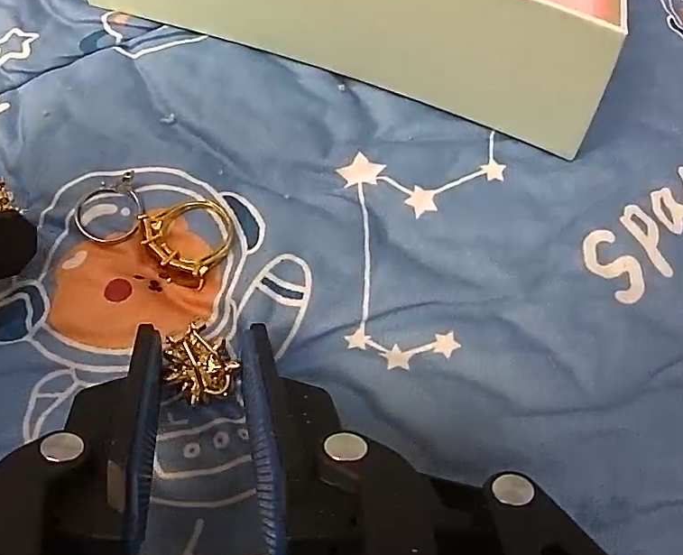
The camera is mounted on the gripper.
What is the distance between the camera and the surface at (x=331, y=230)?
146 millimetres
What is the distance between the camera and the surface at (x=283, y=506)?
77 millimetres
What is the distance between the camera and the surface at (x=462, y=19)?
135 millimetres
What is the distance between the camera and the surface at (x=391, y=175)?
155 millimetres
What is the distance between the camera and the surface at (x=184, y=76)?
170 millimetres
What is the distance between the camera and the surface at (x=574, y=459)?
118 millimetres
